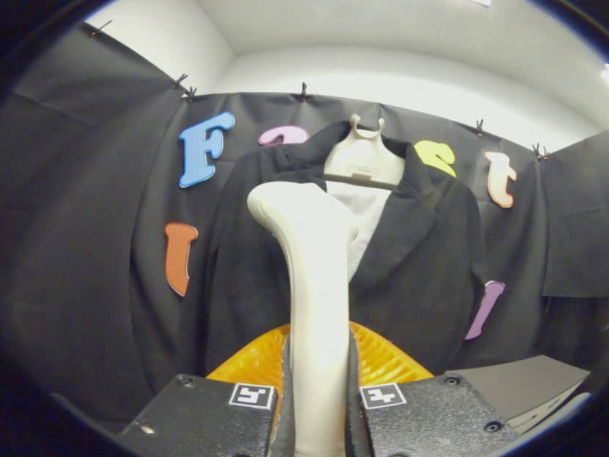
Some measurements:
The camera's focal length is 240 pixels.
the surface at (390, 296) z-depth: 10.2 in.
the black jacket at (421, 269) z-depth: 10.5 in.
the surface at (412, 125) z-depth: 31.0 in.
